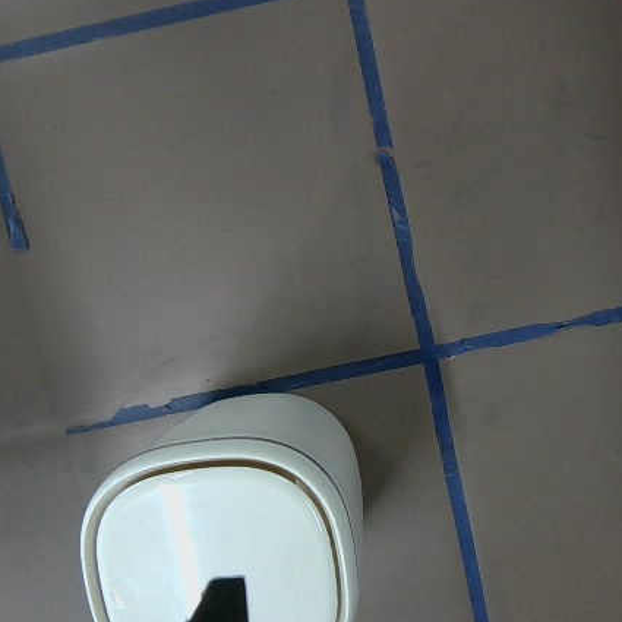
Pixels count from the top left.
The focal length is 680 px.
For alignment with the lid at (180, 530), what lateral step should the arm take?
A) 115 mm left
B) 115 mm right
A
From this vantage point, how far off is the lid?
A) 157 mm
B) 653 mm
C) 320 mm
D) 1331 mm
C
